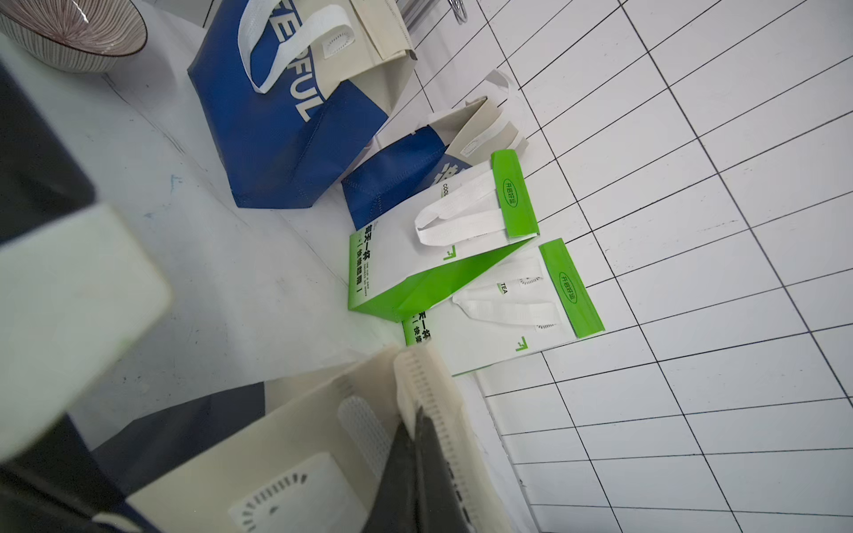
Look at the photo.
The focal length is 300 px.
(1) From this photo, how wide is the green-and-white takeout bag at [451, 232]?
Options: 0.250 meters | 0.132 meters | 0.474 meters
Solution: 0.132 meters
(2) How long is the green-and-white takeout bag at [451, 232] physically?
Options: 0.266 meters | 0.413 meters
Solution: 0.266 meters
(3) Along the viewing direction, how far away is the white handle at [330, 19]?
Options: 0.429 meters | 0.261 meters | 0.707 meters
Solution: 0.261 meters
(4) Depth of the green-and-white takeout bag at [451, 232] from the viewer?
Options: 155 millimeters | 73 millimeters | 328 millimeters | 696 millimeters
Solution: 328 millimeters
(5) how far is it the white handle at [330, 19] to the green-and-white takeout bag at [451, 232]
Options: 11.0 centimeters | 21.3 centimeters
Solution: 21.3 centimeters
